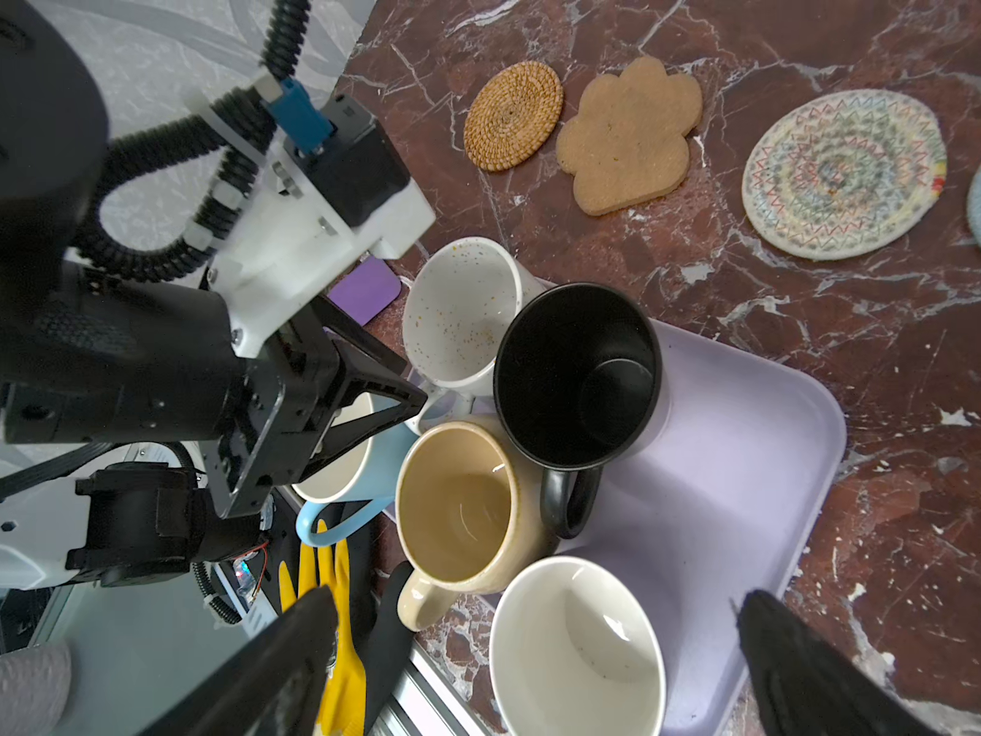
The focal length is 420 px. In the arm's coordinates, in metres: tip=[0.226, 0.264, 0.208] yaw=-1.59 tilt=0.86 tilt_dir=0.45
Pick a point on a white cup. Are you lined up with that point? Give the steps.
White cup: pixel (576, 663)
Where the gripper would land if lowered straight down: (669, 533)
Offset right in the picture ≈ -0.059 m
Offset up in the picture ≈ -0.071 m
Picture right, in the arm's axes = (cos(yaw), sin(yaw)) = (cos(-1.59), sin(-1.59)) = (-0.019, -1.000)
Picture up, in the arm's axes = (-sin(yaw), cos(yaw)) = (1.000, -0.019)
Move = offset right × picture right + offset up × picture up = -0.059 × (-0.019, -1.000) + (-0.071) × (1.000, -0.019) = (-0.070, 0.060) m
Target = tip + move = (0.226, 0.264) + (-0.070, 0.060) = (0.156, 0.324) m
Distance to move = √((-0.070)² + 0.060²) = 0.092 m
Lined up (within 0.02 m)? 0.092 ≥ 0.02, so no
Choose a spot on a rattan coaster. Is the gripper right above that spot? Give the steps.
Rattan coaster: pixel (515, 108)
Where the gripper would land if lowered straight down: (669, 533)
Offset right in the picture ≈ -0.108 m
Offset up in the picture ≈ 0.354 m
Picture right, in the arm's axes = (cos(yaw), sin(yaw)) = (cos(-1.59), sin(-1.59)) = (-0.019, -1.000)
Picture up, in the arm's axes = (-sin(yaw), cos(yaw)) = (1.000, -0.019)
Move = offset right × picture right + offset up × picture up = -0.108 × (-0.019, -1.000) + 0.354 × (1.000, -0.019) = (0.356, 0.101) m
Target = tip + move = (0.226, 0.264) + (0.356, 0.101) = (0.582, 0.365) m
Distance to move = √(0.356² + 0.101²) = 0.370 m
Lined up (within 0.02 m)? 0.370 ≥ 0.02, so no
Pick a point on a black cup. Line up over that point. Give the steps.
Black cup: pixel (576, 371)
Where the gripper would land if lowered straight down: (669, 533)
Offset right in the picture ≈ -0.046 m
Offset up in the picture ≈ 0.097 m
Picture right, in the arm's axes = (cos(yaw), sin(yaw)) = (cos(-1.59), sin(-1.59)) = (-0.019, -1.000)
Picture up, in the arm's axes = (-sin(yaw), cos(yaw)) = (1.000, -0.019)
Move = offset right × picture right + offset up × picture up = -0.046 × (-0.019, -1.000) + 0.097 × (1.000, -0.019) = (0.098, 0.044) m
Target = tip + move = (0.226, 0.264) + (0.098, 0.044) = (0.324, 0.308) m
Distance to move = √(0.098² + 0.044²) = 0.107 m
Lined up before moving (within 0.02 m)? 0.107 ≥ 0.02, so no
